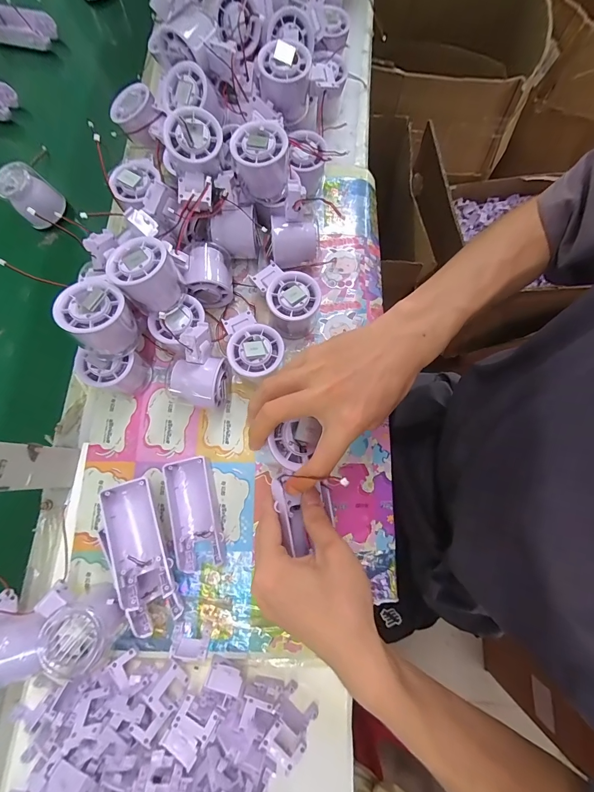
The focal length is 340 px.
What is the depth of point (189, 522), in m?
0.34
